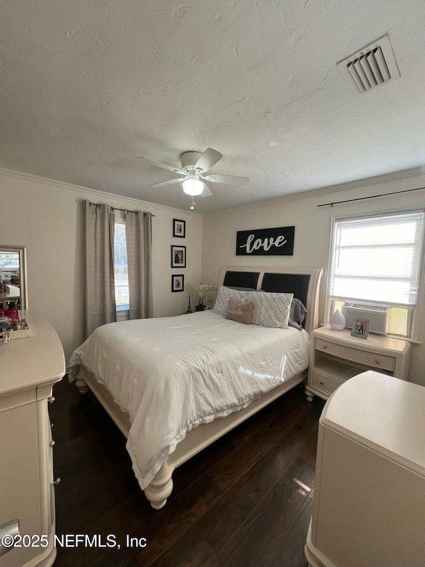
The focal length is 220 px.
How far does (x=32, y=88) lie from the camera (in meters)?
1.26

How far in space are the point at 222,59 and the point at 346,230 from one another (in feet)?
7.53

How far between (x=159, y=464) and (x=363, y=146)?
2.67 meters

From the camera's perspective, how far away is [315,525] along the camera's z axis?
1.04 metres

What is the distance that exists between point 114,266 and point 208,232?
73.8 inches

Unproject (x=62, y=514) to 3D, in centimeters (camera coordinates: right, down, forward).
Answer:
(-88, 135, 131)

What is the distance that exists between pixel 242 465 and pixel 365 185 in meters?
2.98

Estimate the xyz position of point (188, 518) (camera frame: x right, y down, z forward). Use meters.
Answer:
(-0.14, 1.38, 1.31)

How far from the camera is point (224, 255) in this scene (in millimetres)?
4031

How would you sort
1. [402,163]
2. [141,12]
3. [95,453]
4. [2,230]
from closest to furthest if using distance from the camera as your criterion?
[141,12]
[95,453]
[402,163]
[2,230]

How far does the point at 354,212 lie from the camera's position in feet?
8.50

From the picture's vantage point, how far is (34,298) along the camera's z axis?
271 cm

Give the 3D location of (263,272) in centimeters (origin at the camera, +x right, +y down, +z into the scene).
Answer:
(77, -17, 336)

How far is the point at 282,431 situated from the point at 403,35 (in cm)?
263

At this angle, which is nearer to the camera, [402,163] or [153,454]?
[153,454]

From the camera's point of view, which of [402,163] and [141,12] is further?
[402,163]

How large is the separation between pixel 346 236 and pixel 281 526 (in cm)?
270

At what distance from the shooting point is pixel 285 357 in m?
2.31

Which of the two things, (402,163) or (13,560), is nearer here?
(13,560)

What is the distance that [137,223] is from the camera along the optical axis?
3451mm

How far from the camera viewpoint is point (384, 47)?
0.98 m

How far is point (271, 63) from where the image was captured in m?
1.07

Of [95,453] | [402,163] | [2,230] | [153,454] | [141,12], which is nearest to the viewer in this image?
[141,12]
